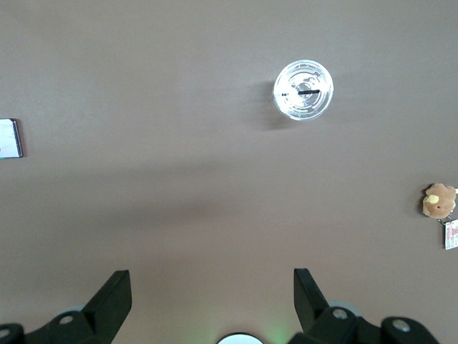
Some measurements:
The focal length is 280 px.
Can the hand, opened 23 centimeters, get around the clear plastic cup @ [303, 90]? yes
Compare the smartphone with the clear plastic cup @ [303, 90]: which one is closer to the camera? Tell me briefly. The clear plastic cup is nearer the lens.
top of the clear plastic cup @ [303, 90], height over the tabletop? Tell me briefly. Its top is 16.4 centimeters up.
